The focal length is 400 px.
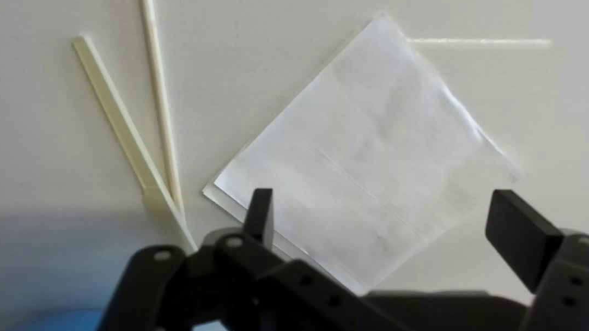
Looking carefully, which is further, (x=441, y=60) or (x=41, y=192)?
(x=41, y=192)

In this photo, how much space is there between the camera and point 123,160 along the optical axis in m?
0.219

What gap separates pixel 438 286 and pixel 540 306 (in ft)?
0.631

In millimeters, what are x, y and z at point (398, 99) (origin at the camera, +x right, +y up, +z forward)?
(54, 35, 208)

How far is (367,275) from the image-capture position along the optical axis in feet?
0.836

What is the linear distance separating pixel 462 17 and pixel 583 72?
0.074 m

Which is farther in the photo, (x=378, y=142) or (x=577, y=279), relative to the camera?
(x=378, y=142)

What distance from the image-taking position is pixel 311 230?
0.240 metres

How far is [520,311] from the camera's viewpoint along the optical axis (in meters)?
0.089

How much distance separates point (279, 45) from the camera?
196 mm

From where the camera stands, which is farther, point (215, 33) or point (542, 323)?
point (215, 33)

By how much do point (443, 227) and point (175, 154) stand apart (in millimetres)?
163

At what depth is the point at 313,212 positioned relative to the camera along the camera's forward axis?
235 mm

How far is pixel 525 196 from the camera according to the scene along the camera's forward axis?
0.769ft

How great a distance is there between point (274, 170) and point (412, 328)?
0.148m

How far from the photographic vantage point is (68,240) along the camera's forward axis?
0.239m

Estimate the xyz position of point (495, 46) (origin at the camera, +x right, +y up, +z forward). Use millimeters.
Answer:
(101, 60, 199)
